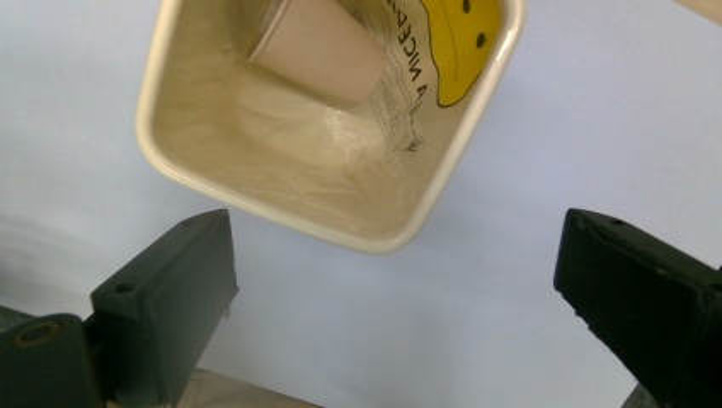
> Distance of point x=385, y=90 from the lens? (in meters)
0.307 m
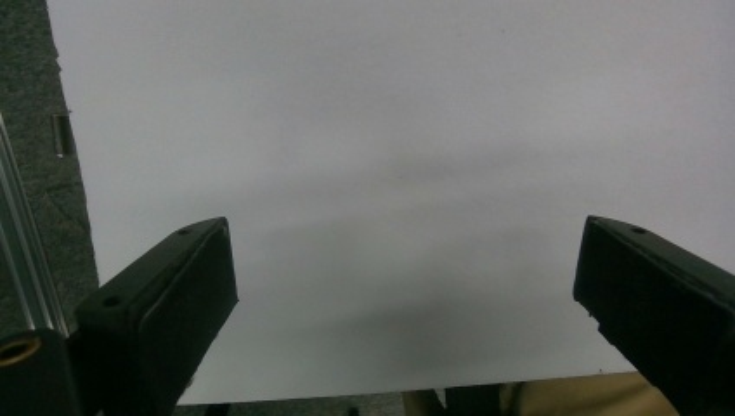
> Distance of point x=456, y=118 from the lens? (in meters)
0.145 m
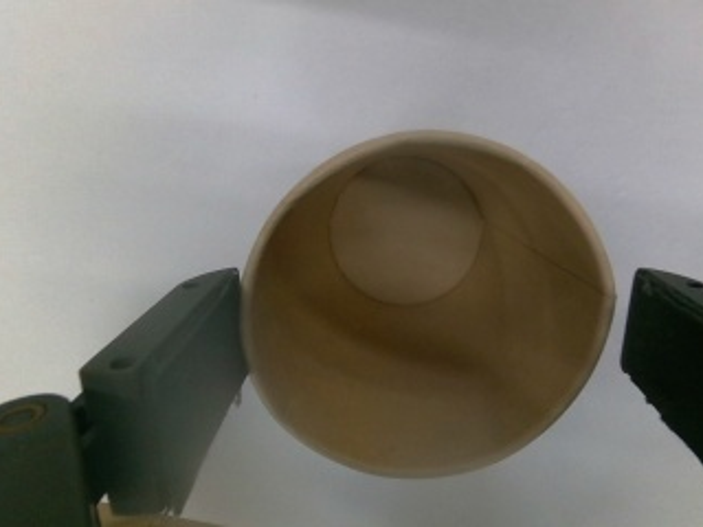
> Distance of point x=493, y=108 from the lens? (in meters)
0.158 m
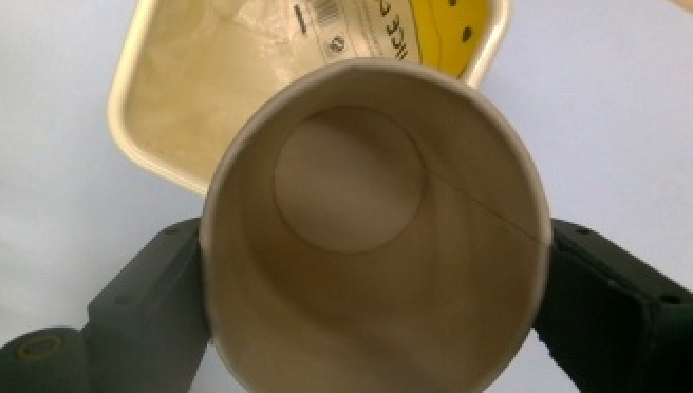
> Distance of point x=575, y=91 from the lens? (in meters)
0.383 m
